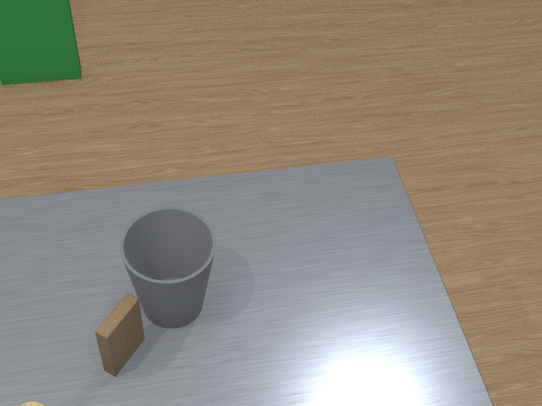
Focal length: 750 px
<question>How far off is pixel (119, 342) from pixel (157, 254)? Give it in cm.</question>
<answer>9.7</answer>
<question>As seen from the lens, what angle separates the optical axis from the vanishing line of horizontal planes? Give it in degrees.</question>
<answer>51</answer>
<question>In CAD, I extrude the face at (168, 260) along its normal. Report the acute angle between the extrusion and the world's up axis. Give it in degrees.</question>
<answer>82</answer>
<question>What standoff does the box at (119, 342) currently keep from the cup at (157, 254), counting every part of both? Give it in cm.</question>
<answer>0.9</answer>
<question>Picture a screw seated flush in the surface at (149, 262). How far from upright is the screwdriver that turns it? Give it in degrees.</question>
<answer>82</answer>
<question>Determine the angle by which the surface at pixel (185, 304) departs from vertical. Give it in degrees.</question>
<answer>7</answer>
